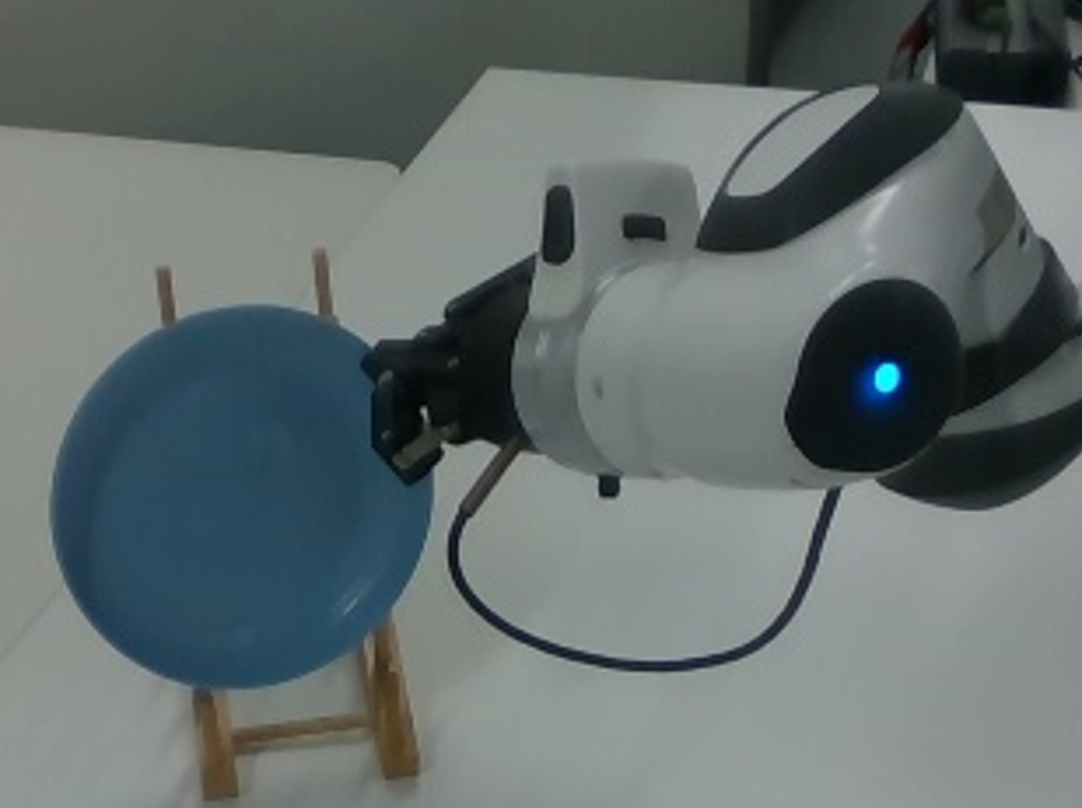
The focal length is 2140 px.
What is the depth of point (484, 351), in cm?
91.0
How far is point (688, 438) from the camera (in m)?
0.794
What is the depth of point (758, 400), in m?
0.754
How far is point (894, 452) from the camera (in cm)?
76.1
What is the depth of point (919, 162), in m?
0.788
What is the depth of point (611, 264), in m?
0.855
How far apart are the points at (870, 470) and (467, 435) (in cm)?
23.3
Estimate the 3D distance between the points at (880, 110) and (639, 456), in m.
0.157
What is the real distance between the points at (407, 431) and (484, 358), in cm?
7.5
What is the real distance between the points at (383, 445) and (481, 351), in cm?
7.4
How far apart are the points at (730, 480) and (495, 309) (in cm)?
16.3
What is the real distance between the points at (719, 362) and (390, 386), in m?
0.264
